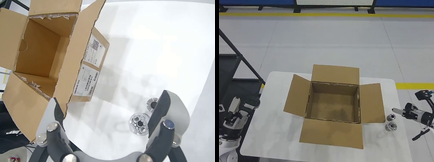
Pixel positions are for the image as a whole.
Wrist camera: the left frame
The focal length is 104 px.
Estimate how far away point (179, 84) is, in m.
0.280
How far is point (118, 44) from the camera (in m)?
0.377
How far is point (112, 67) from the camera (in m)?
0.381
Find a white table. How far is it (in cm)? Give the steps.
Pixel: (160, 38)
Endpoints: (103, 63), (199, 96)
Size in the image = √((199 - 103)² + (96 - 63)²) = 102 px
Actual size ≈ 31.5 cm
Distance = focal length · actual size / size in the image = 104 · 31.5 / 102 = 32.1 cm
